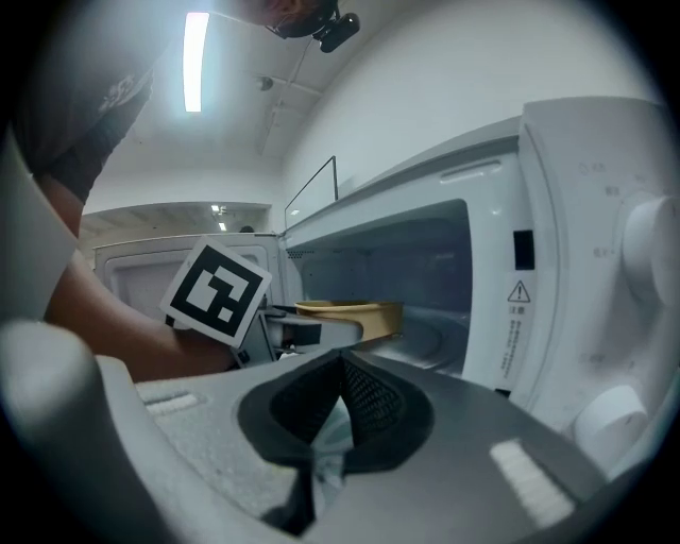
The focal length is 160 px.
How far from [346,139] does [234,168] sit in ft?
7.601

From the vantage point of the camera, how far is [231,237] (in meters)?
0.242

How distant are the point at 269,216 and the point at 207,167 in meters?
1.442

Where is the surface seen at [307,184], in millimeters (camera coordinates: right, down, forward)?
(-307, -818, 1383)

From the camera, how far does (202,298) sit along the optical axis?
0.327 feet

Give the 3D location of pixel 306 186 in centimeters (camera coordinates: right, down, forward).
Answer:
(-31.9, -80.4, 139.8)

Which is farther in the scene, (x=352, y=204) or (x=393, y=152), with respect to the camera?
(x=393, y=152)

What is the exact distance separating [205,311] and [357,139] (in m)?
1.406

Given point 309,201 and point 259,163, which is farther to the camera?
point 259,163

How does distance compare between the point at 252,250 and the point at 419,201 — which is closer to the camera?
the point at 419,201

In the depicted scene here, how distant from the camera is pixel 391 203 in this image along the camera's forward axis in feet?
0.399

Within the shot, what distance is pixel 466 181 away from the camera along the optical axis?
7.8cm

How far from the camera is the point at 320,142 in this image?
1.466 m

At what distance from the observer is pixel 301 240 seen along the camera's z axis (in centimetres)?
24.1

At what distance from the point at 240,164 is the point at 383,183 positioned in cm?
334.9

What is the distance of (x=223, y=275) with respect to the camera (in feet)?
0.363

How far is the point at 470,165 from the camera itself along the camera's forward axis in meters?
0.074

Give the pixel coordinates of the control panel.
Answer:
[595,319]

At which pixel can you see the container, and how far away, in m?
(351, 315), 0.178 m
